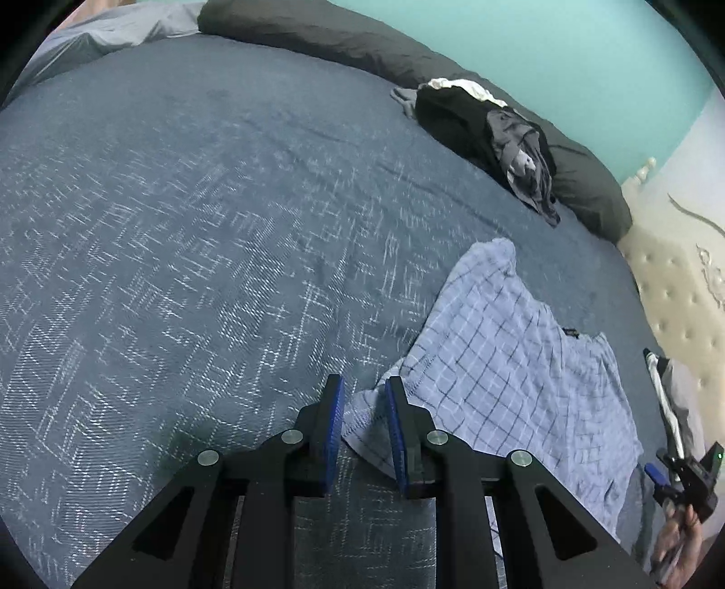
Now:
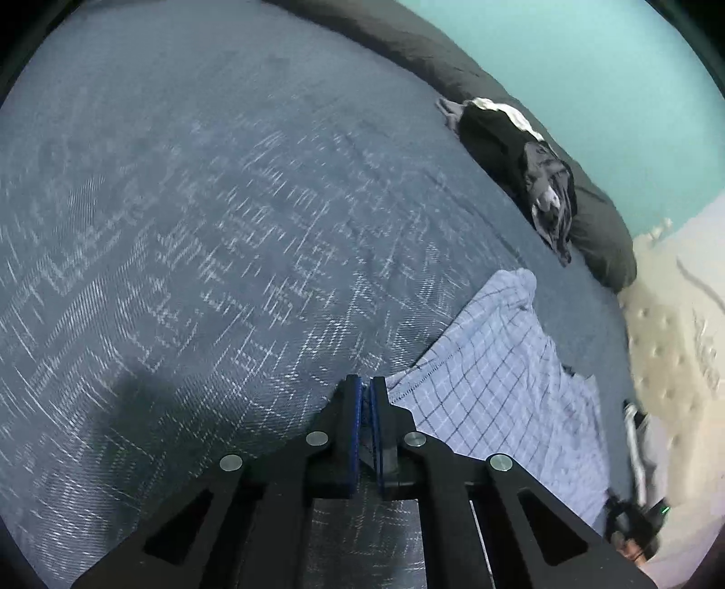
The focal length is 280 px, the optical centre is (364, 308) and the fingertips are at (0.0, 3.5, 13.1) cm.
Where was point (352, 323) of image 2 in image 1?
[306, 331]
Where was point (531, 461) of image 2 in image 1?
[549, 436]
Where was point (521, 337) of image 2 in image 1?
[512, 309]
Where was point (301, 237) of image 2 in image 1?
[248, 259]
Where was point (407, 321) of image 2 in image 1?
[370, 318]
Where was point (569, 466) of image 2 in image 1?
[591, 432]
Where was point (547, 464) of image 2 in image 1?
[567, 435]
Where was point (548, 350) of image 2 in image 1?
[543, 316]
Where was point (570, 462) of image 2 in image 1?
[591, 428]
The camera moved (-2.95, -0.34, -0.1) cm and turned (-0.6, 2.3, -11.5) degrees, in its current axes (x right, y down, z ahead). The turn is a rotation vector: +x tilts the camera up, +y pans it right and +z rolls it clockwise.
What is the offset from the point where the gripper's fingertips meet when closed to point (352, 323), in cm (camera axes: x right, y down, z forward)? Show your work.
Match in image 1: (306, 331)
Lens distortion: small
Corrected for the turn = (306, 331) rotated by (0.6, -2.3, 11.5) degrees = (291, 315)
Shift in x = 291 − 352 = -61 px
Pixels from centre = 291 − 364 = -73 px
Depth = (focal length × move right − pixels from centre × move ahead) ÷ shift = (280 × (-2.95) − (-73) × (-0.1)) ÷ (-61) = (-826 − 7.3) ÷ (-61) = -833.3 ÷ (-61) = 13.7 cm
Right of the camera = (x − centre x) × depth ÷ focal length = (352 − 364) × 13.7 ÷ 280 = -0.6 cm
Down from the camera = (y − centre y) × depth ÷ focal length = (323 − 308) × 13.7 ÷ 280 = 0.7 cm
From the fingertips = (right, down, depth) − fingertips = (-0.6, 0.7, 13.7) − (0.0, 3.5, 13.1) = (-0.6, -2.8, 0.6) cm
Between the fingers? no
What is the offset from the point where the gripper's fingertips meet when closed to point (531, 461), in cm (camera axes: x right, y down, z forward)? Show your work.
Match in image 1: (549, 436)
Lens distortion: too large to triangulate
Estimated depth ≈ 16.9 cm
Right of the camera ≈ 13.4 cm
Down from the camera ≈ 12.2 cm
From the fingertips = (right, down, depth) − fingertips = (13.4, 12.2, 16.9) − (0.0, 3.5, 13.1) = (13.4, 8.7, 3.8) cm
Between the fingers? no
